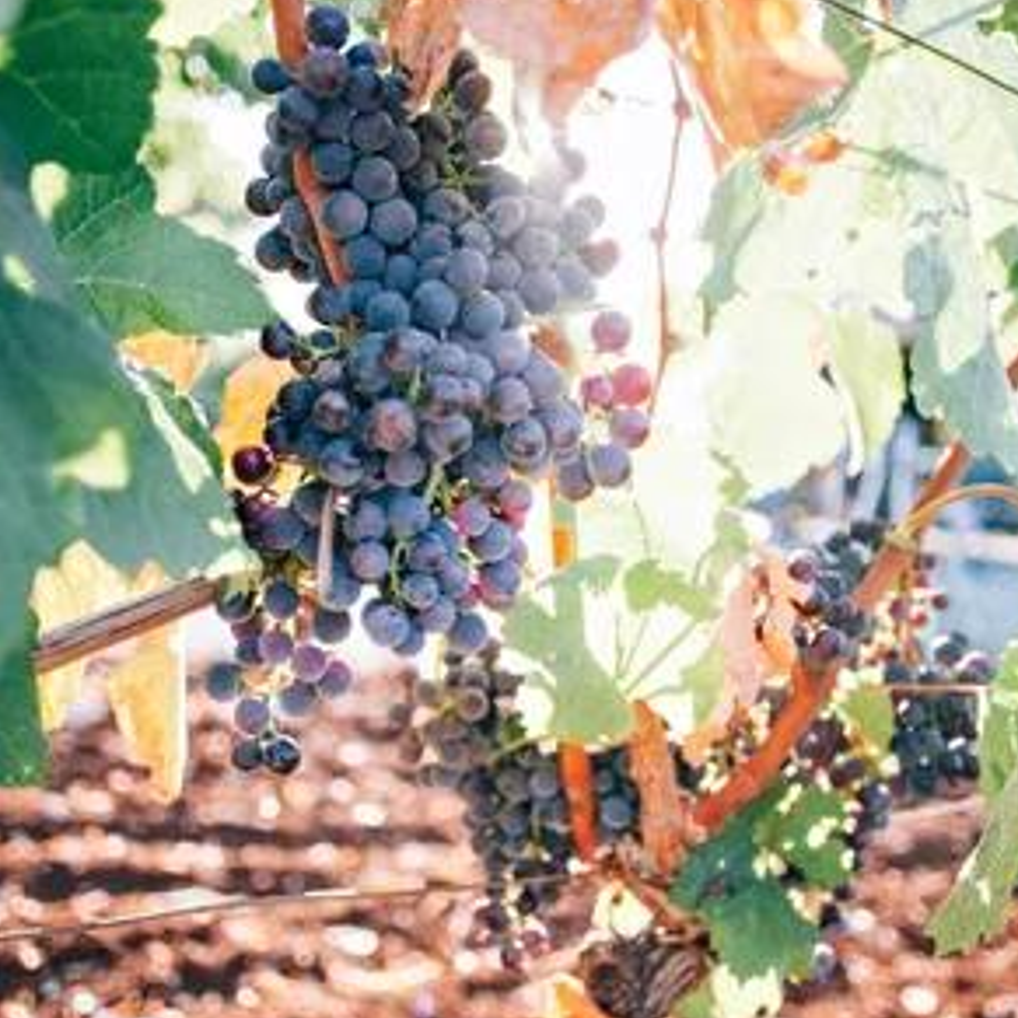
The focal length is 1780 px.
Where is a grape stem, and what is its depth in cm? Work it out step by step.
Pixel: (666, 232)
Edge pixels: (652, 411), (676, 68)
Apparent size = sqrt((676 - 652)^2 + (411 - 68)^2) = 344 px
Physical size: about 10.6 cm
Distance = focal length * physical size / apparent size = 1780 * 10.6 / 344 = 54.8 cm
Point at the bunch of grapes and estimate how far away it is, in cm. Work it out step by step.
Pixel: (407, 369)
Edge pixels: (281, 767), (463, 54)
Apparent size = sqrt((463 - 281)^2 + (767 - 54)^2) = 736 px
Physical size: about 19.4 cm
Distance = focal length * physical size / apparent size = 1780 * 19.4 / 736 = 46.9 cm
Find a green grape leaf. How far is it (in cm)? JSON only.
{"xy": [918, 180], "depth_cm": 51.3}
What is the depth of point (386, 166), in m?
0.457
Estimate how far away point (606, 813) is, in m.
0.694
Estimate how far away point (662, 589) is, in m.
0.551
